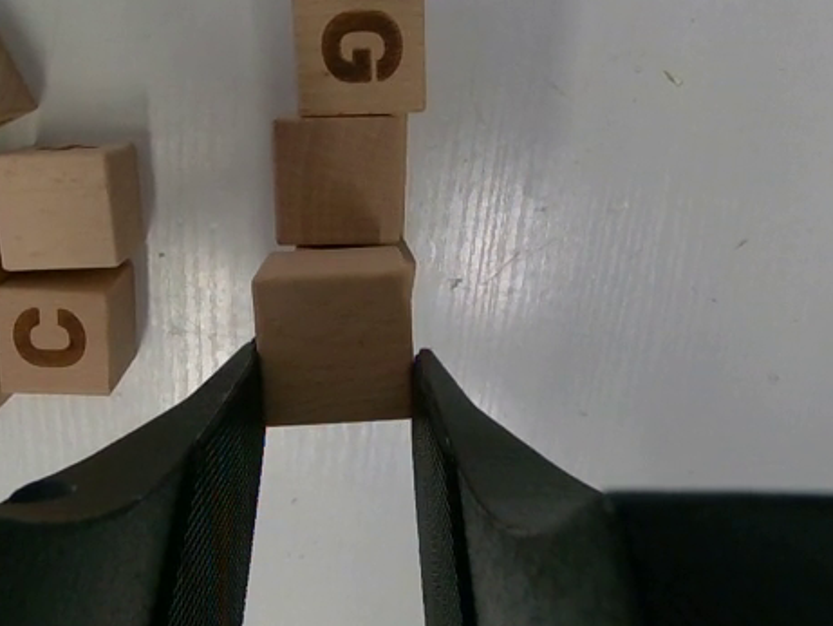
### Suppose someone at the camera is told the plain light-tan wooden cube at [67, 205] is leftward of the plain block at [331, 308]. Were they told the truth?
Yes.

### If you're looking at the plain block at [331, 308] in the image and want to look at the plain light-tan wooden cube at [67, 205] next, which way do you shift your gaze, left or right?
Left.

